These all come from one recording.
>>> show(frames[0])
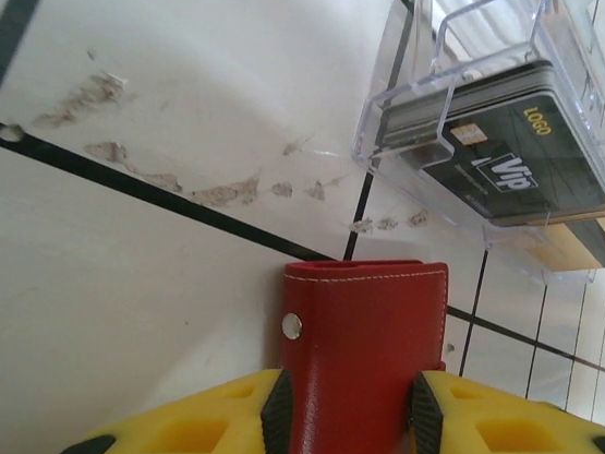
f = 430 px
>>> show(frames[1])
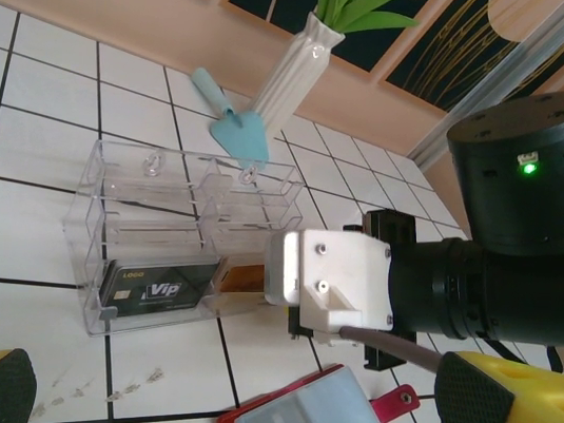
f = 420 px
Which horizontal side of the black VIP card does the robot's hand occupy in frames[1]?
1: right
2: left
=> 1: right
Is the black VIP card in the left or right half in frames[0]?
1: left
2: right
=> 2: right
